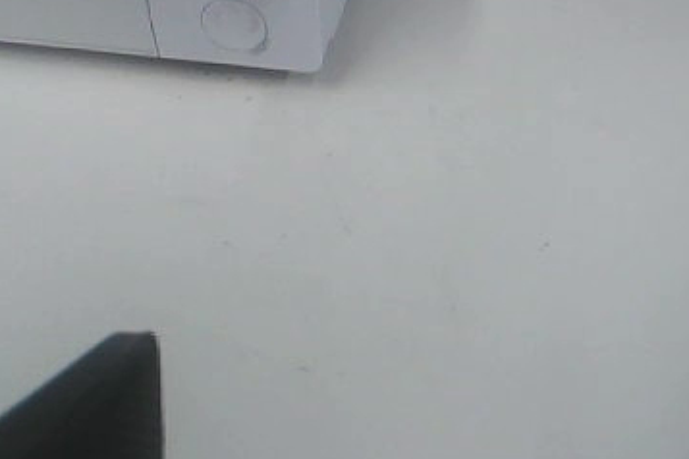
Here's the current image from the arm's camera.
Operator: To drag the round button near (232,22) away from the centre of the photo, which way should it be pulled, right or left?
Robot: left
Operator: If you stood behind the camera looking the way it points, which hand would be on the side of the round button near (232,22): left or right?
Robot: left
